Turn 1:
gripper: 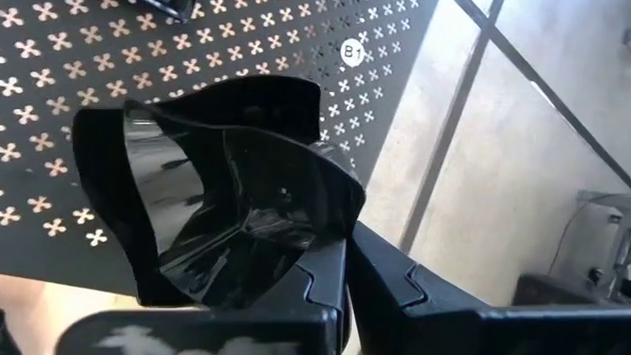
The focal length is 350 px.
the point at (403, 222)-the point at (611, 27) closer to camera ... the point at (403, 222)
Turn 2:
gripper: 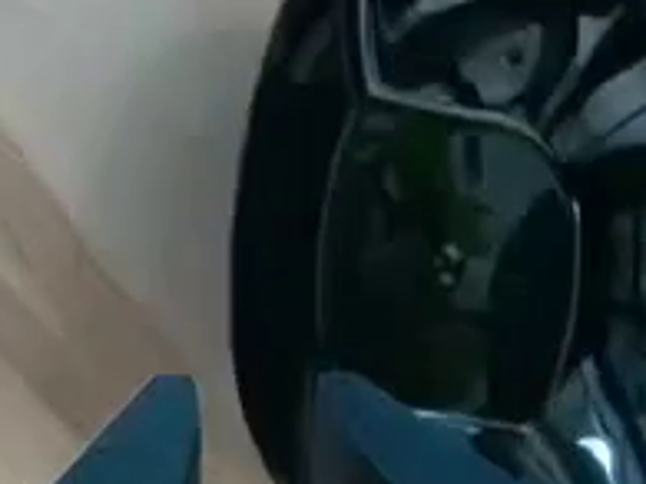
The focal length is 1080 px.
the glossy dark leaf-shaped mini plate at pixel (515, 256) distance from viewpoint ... 0.15 m
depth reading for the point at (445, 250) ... 0.15 m
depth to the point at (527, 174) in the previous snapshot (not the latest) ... 2.04 m
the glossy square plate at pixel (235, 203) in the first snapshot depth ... 0.11 m
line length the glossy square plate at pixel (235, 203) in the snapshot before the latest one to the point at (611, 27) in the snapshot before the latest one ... 3.15 m
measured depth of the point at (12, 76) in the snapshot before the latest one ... 0.13 m
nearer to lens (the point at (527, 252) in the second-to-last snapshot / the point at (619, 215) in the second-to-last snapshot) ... the point at (527, 252) in the second-to-last snapshot
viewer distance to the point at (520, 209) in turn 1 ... 2.05 m
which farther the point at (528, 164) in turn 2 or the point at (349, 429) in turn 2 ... the point at (528, 164) in turn 2
